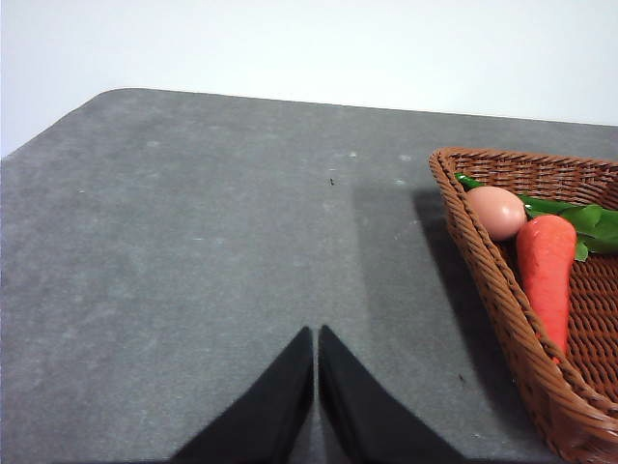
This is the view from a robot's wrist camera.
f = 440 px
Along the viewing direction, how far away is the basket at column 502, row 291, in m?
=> around 0.238 m
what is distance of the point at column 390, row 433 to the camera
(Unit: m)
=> around 0.072 m
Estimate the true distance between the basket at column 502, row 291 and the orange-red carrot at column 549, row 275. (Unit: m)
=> around 0.072 m
